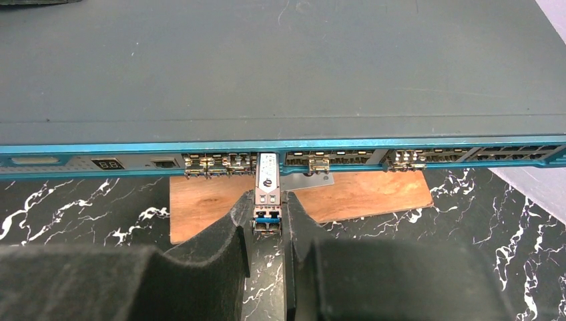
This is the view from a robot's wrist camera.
The depth of pixel x=344, y=160 is 205 mm.
The image puts pixel x=90, y=158 at a depth of 178 mm.
The segment joining pixel x=344, y=160 and pixel x=444, y=276 has a length of 176 mm.
The depth of pixel x=444, y=276 is 31 mm.
The depth of pixel x=135, y=181 exceeds that of pixel x=231, y=299 by 404 mm.
The distance separating pixel x=231, y=299 and pixel x=318, y=115 is roughly 133 mm.
